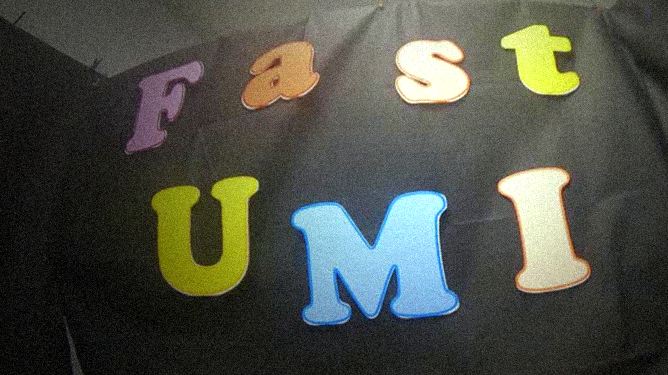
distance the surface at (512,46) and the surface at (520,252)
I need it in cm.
64.9 cm

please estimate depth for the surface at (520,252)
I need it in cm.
69.5 cm

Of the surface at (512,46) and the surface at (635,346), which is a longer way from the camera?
the surface at (512,46)

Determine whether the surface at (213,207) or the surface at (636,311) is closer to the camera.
the surface at (636,311)

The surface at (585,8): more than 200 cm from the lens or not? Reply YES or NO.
NO

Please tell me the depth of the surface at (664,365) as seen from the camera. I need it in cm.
46.3 cm

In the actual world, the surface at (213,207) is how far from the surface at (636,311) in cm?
105.0 cm

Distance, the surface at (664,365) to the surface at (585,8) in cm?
119.4 cm

